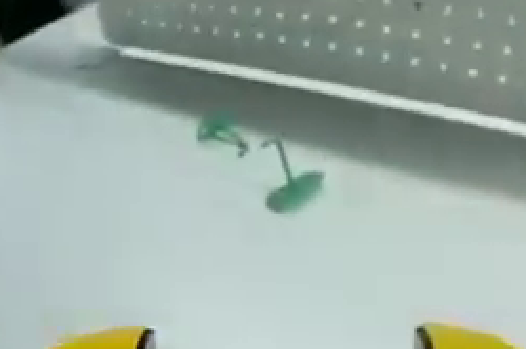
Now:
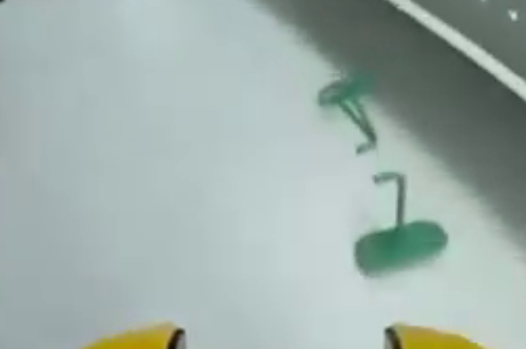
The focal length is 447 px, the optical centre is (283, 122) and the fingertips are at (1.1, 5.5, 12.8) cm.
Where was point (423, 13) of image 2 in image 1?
[256, 72]
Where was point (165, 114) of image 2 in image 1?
[84, 182]
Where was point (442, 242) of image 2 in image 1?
[328, 181]
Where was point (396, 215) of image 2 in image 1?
[285, 173]
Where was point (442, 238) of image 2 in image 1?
[327, 179]
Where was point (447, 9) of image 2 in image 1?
[277, 62]
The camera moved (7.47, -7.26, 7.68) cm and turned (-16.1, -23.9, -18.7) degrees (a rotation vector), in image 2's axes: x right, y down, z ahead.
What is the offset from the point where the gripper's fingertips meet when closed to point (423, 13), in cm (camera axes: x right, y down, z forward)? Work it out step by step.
In image 1: (256, 72)
Lens distortion: too large to triangulate
Estimated depth: about 33.1 cm
Right of the camera: about 11.0 cm
Down from the camera: about -8.6 cm
From the fingertips = (right, down, depth) - fingertips = (11.0, -8.6, 33.1) - (1.1, 5.5, 12.8) = (9.9, -14.1, 20.3) cm
If I closed now, would that point be between the fingertips? no
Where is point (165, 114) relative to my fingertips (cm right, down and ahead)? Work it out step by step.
In image 1: (84, 182)
Lens distortion: too large to triangulate
Estimated depth: about 28.2 cm
Right of the camera: about -7.7 cm
Down from the camera: about -0.5 cm
From the fingertips = (right, down, depth) - fingertips = (-7.7, -0.5, 28.2) - (1.1, 5.5, 12.8) = (-8.8, -6.0, 15.4) cm
If I closed now, would that point be between the fingertips? no
